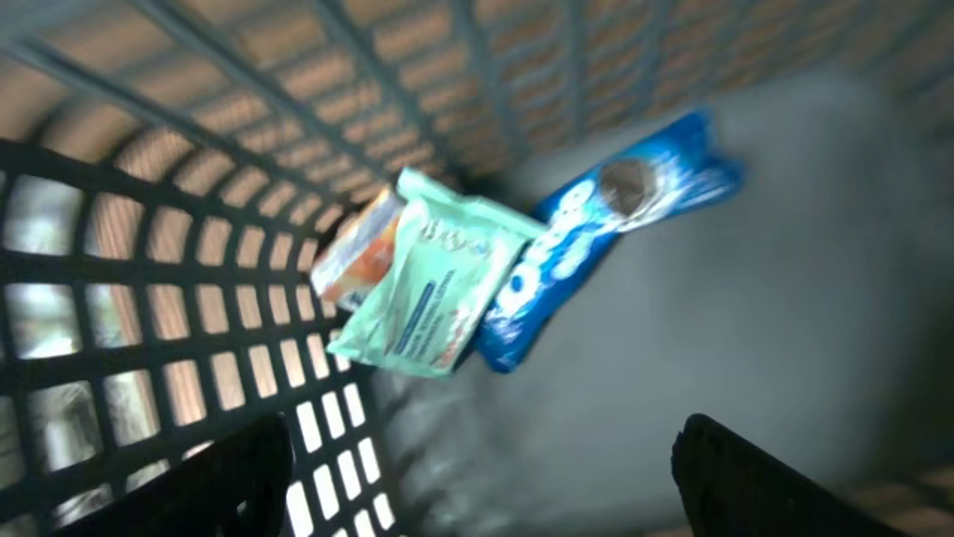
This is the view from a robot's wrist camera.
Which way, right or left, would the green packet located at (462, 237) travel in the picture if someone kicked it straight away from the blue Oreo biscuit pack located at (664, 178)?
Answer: left
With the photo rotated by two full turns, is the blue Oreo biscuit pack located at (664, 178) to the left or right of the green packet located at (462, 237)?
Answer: right
